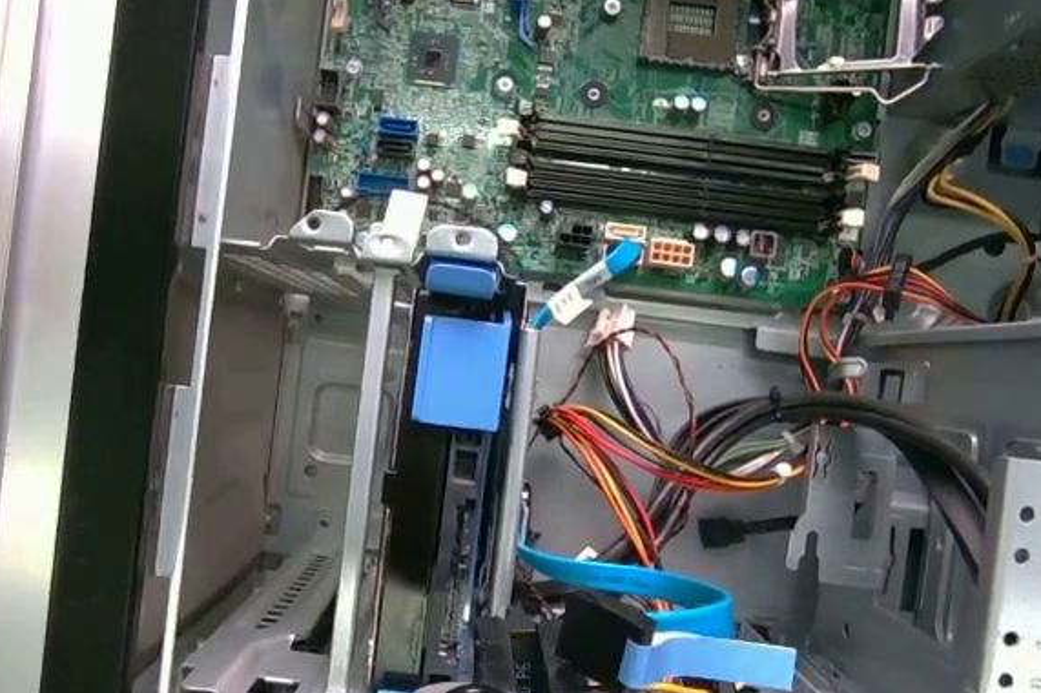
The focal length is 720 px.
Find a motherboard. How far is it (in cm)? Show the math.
Position in the image: (540, 77)
Endpoints: (321, 72), (875, 119)
Apparent size = √((875 - 321)² + (119 - 72)²) = 556 px
Real size ≈ 24.3 cm
Distance from the camera = focal length · real size / apparent size = 720 · 24.3 / 556 = 31.5 cm
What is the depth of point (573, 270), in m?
0.316
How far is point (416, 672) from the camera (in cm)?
18.0
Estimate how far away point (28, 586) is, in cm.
33.7
